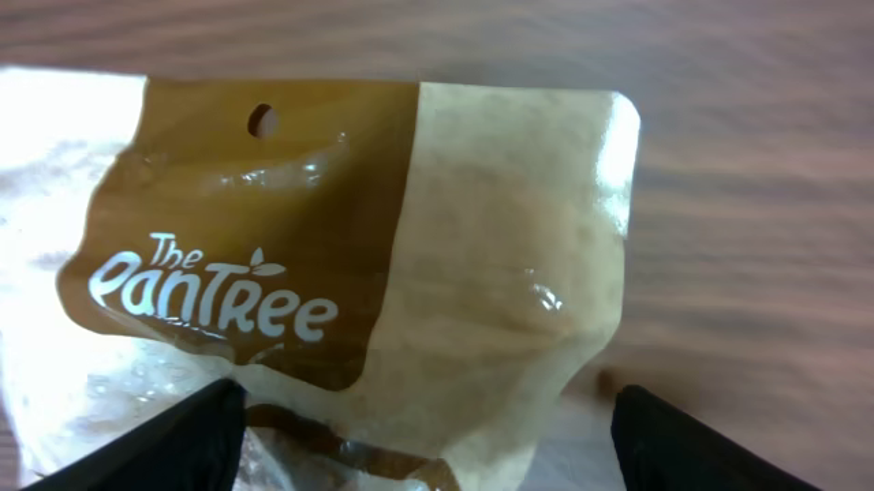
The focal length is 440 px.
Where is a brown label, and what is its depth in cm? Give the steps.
Position in the image: (228, 263)
Opposite edges: (205, 353), (272, 83)
Span in pixels = √((272 − 205)² + (353 − 83)²) = 278 px
Physical span ≈ 6.8 cm
Depth = focal length × physical span ÷ span in pixels = 440 × 6.8 ÷ 278 = 10.8 cm
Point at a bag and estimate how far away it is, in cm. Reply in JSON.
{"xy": [332, 240], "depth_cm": 10.7}
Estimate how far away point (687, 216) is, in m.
0.10
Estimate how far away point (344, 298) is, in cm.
10.6
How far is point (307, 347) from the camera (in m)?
0.10
